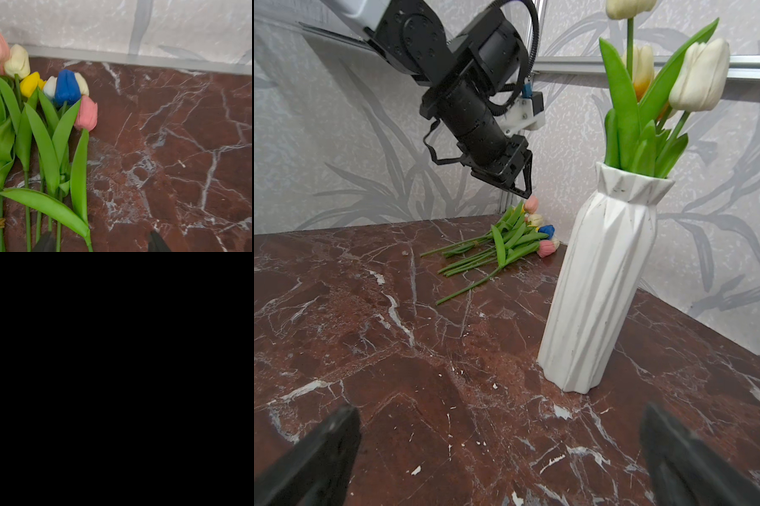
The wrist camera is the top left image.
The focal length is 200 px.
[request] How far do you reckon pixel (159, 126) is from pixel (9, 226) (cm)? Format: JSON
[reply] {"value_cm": 23}
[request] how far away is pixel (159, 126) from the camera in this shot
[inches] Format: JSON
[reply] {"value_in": 12}
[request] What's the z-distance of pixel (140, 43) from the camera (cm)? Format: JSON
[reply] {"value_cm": 36}
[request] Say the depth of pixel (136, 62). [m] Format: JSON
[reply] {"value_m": 0.37}
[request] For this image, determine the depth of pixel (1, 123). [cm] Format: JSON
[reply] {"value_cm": 23}
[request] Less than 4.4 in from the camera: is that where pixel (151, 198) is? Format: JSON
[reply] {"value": false}
